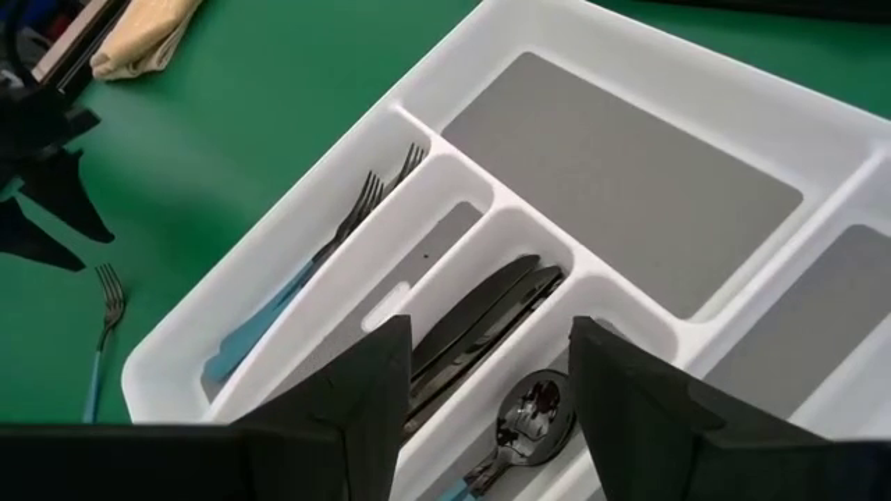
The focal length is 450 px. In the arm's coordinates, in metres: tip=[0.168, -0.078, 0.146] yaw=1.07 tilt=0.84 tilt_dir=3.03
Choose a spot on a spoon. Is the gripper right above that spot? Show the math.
Spoon: pixel (536, 409)
Spot straight below the gripper: (577, 391)
Offset right in the image: about -0.018 m
Offset up in the image: about -0.010 m
Image right, in the arm's axes = (cos(yaw), sin(yaw)) = (cos(1.07), sin(1.07)) = (0.480, 0.877)
Image up, in the arm's axes = (-sin(yaw), cos(yaw)) = (-0.877, 0.480)
Move = offset right * image right + offset up * image up = -0.018 * (0.480, 0.877) + (-0.010) * (-0.877, 0.480) = (0.000, -0.021) m
Goal = tip + move = (0.168, -0.078) + (0.000, -0.021) = (0.168, -0.099) m
Distance to move = sqrt(0.000^2 + (-0.021)^2) = 0.021 m
Lined up (within 0.02 m)? 0.021 >= 0.02, so no
